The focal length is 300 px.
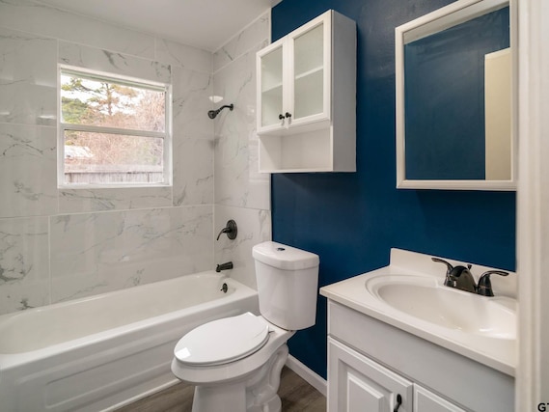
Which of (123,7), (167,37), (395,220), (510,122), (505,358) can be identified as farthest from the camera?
(167,37)

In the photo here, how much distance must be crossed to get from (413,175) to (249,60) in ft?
5.41

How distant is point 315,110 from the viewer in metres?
1.53

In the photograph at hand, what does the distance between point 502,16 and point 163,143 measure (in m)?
2.36

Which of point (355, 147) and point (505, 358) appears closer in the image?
point (505, 358)

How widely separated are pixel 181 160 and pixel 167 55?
0.88 meters

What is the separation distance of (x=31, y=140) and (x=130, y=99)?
77 cm

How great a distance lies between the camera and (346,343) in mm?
1081

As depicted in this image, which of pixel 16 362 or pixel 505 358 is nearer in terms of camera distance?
pixel 505 358

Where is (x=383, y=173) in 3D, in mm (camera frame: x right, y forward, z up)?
(530, 1434, 160)

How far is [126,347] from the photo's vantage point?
168 centimetres

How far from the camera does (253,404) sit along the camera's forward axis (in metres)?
1.55

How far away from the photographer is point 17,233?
1948 millimetres

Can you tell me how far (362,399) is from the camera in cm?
104

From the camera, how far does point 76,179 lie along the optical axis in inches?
87.2

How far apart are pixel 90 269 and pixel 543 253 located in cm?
254

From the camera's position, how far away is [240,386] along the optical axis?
1437 mm

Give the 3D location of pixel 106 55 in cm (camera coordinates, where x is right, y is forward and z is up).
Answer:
(-126, 223, 113)

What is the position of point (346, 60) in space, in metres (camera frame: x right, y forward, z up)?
(0.36, 1.48, 0.73)

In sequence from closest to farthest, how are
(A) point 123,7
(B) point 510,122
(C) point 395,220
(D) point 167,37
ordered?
(B) point 510,122 → (C) point 395,220 → (A) point 123,7 → (D) point 167,37

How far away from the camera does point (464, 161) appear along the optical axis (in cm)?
112

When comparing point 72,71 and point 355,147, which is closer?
point 355,147

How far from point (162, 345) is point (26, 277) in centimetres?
106
